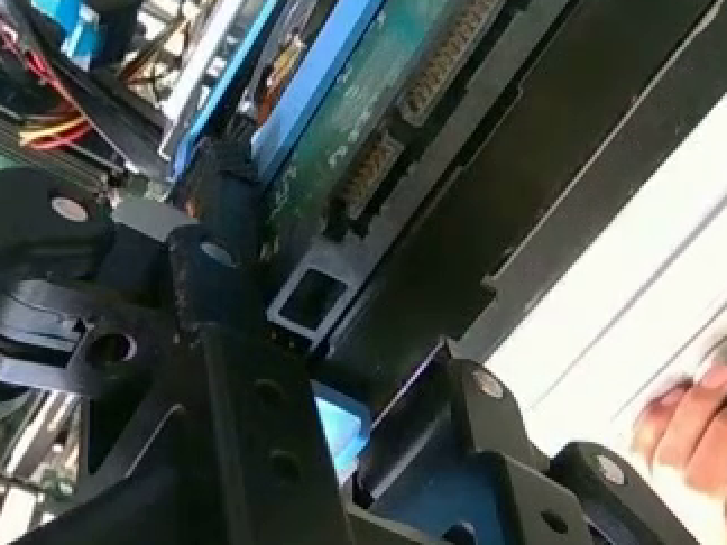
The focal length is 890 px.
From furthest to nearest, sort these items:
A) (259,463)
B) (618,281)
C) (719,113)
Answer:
1. (618,281)
2. (719,113)
3. (259,463)

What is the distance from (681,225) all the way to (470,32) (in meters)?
0.345

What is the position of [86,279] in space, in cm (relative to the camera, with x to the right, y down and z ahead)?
(-3.3, 0.1, 10.4)

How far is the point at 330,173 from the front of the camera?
131mm

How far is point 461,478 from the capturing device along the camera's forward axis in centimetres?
10.6

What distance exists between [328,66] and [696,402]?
1.197ft

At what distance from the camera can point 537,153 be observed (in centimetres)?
12.2

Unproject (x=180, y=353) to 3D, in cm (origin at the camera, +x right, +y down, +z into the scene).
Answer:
(-2.0, 0.9, 9.7)

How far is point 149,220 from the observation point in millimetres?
121

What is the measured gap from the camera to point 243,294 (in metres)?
0.116

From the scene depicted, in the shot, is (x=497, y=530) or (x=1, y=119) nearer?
(x=497, y=530)

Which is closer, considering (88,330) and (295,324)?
(88,330)

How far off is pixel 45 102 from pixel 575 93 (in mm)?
259

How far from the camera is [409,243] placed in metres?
0.128

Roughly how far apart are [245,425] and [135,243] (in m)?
0.040

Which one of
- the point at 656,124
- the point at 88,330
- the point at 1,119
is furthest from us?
the point at 1,119

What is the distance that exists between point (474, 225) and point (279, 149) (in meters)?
0.042

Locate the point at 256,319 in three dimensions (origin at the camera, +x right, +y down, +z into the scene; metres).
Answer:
(-0.014, 0.006, 0.112)

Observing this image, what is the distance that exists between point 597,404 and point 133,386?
414mm

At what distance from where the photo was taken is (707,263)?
44.8 cm

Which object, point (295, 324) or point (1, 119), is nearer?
point (295, 324)

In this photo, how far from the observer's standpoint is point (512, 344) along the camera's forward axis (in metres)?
0.462

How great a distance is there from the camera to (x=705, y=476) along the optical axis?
1.444 feet
